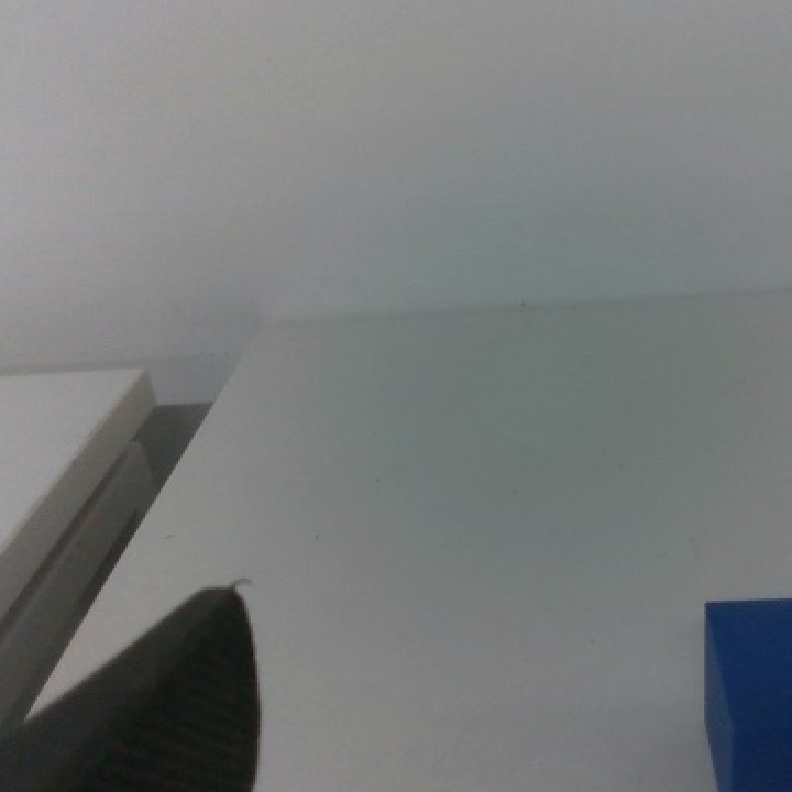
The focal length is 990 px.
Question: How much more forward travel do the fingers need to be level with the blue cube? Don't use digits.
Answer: Fifteen centimetres.

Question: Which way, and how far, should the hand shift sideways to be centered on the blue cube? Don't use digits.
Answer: Right: seven centimetres.

